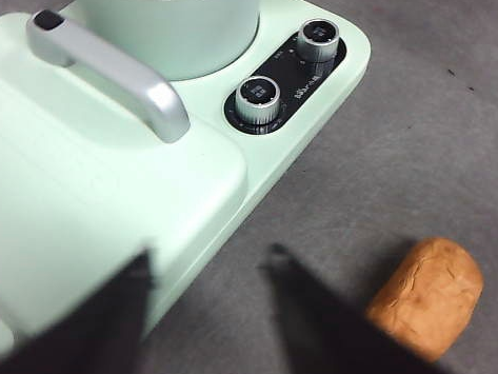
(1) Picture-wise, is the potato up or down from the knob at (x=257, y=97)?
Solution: down
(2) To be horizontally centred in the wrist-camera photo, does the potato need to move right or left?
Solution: left
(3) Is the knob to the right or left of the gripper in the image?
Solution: right
